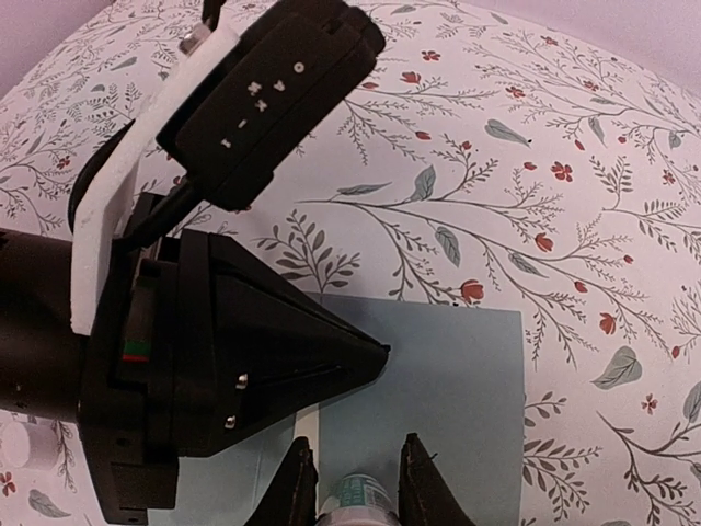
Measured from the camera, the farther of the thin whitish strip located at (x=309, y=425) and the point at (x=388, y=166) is the point at (x=388, y=166).
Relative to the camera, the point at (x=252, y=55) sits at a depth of 0.060 metres.
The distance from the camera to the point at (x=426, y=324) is 0.163 metres.
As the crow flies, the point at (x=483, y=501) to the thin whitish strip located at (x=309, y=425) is 0.080 metres.
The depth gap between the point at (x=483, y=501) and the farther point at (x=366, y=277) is 0.050 metres.
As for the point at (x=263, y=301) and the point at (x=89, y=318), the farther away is the point at (x=263, y=301).
